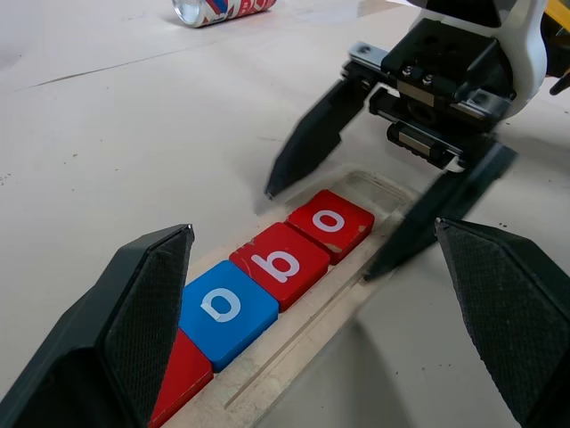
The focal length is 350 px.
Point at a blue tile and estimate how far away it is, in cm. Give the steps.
Pixel: (226, 309)
Endpoints: (191, 339), (254, 282)
Size in pixels = √((254 - 191)² + (339 - 282)²) = 85 px
True size ≈ 3.0 cm
Depth = focal length · true size / size in pixels = 350 · 3.0 / 85 = 12.4 cm
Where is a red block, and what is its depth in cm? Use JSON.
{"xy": [280, 259], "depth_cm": 14.2}
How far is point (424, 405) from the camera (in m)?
0.112
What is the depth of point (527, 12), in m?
0.121
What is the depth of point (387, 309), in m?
0.138
